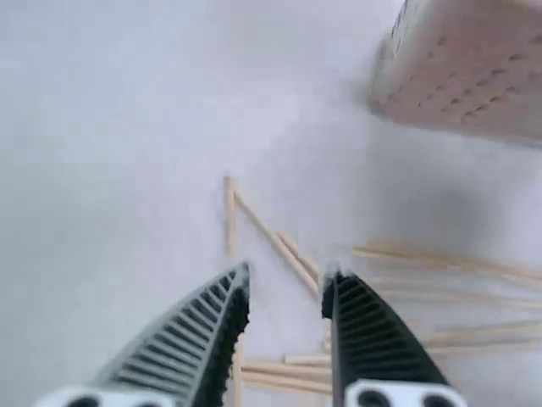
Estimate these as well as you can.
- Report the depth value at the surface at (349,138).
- About 25.0 cm
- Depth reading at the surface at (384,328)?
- About 10.1 cm
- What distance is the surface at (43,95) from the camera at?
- About 26.4 cm
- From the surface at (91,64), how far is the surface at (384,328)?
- About 25.2 cm
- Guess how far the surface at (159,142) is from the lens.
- About 25.7 cm
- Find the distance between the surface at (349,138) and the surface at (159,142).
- About 12.5 cm
